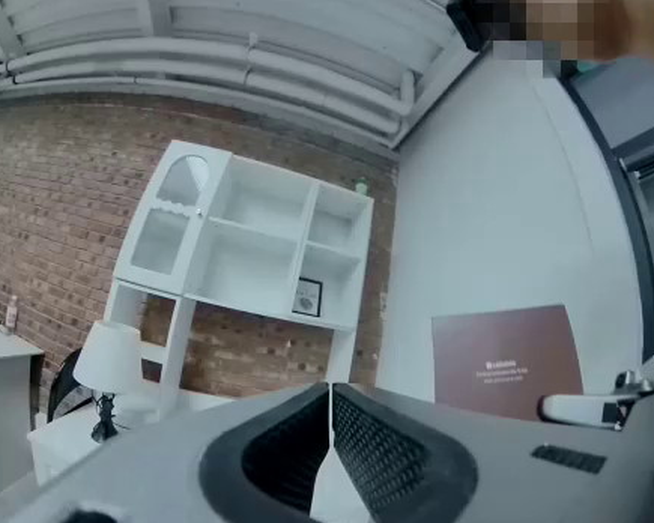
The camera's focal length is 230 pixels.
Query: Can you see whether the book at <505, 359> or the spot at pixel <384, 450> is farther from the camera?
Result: book at <505, 359>
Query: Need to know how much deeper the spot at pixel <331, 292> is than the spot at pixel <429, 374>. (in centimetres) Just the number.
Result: 28.0
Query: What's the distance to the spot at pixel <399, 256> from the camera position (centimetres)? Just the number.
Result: 133.7
